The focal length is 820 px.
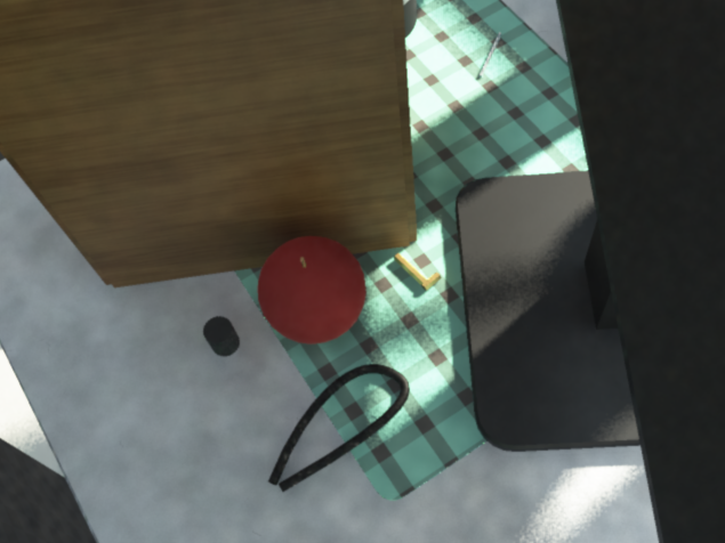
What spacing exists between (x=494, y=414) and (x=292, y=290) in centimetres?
16.1

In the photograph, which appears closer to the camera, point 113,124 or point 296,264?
point 113,124

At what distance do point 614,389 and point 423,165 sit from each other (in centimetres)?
23.6

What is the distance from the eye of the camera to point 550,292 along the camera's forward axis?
0.599 m

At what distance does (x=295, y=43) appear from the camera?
43.8 centimetres

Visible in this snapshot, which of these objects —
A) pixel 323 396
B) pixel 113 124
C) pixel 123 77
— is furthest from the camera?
pixel 323 396

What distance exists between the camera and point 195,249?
23.95 inches

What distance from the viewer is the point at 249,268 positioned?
2.108ft

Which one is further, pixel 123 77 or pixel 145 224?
pixel 145 224

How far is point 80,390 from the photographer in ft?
1.997

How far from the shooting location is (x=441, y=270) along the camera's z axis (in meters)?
0.627

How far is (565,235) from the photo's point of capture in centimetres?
62.0

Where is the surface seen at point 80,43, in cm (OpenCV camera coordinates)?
(-14.4, -11.6, 42.1)

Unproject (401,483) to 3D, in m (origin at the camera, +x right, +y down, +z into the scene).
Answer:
(0.026, 0.143, 0.554)

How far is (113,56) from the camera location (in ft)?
1.415

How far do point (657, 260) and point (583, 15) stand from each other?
19.6cm

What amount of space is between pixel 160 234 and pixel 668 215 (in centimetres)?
35.5
